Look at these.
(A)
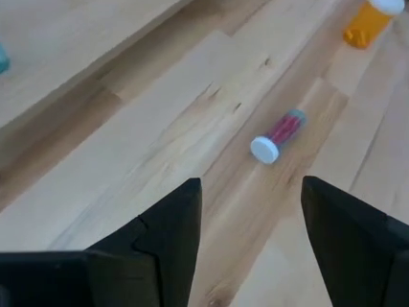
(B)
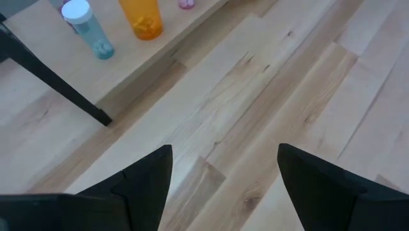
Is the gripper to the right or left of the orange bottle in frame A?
left
